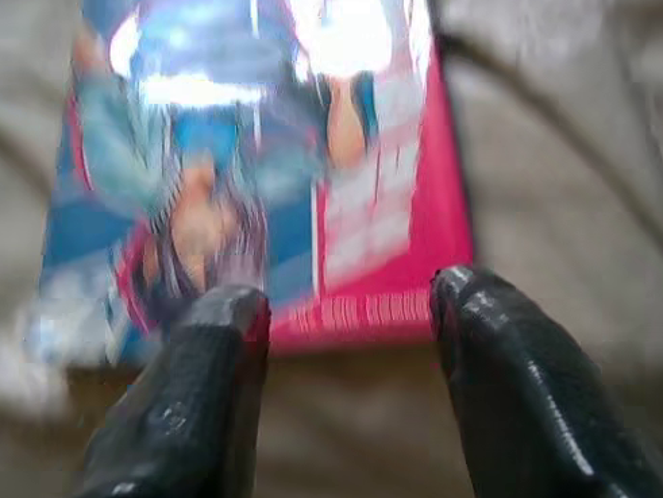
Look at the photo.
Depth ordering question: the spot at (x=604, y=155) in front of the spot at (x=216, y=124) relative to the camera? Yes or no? yes
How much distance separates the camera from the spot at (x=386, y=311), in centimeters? approximately 16.7 centimeters
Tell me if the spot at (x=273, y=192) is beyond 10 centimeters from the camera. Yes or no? yes
